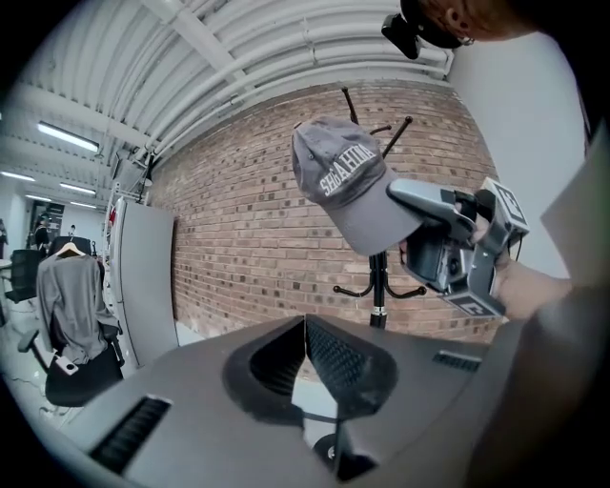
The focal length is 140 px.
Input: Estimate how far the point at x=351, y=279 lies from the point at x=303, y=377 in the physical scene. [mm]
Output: Approximately 717 mm.
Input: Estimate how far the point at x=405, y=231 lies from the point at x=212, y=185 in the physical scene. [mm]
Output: Approximately 1386 mm.
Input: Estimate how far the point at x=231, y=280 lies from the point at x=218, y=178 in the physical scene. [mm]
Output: Approximately 840 mm.
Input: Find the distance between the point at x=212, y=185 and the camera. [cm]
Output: Approximately 106.1 cm.
